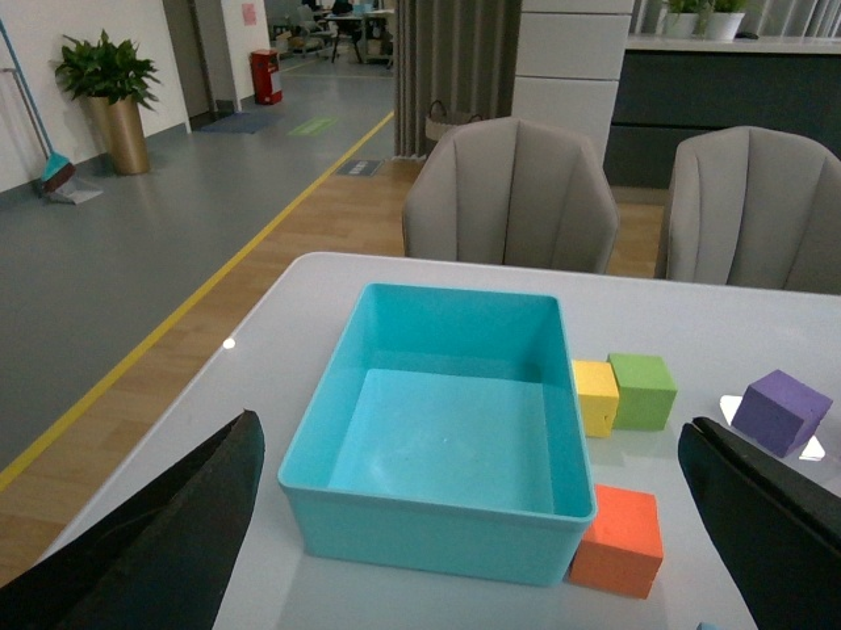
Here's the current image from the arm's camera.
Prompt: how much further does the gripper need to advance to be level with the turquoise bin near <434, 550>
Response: 18.9 centimeters along the approach axis.

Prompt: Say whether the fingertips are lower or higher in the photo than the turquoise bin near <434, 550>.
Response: The fingertips are higher in the photo.

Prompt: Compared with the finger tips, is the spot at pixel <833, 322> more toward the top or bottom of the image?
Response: The spot at pixel <833, 322> is nearer the top of the image than the finger tips.

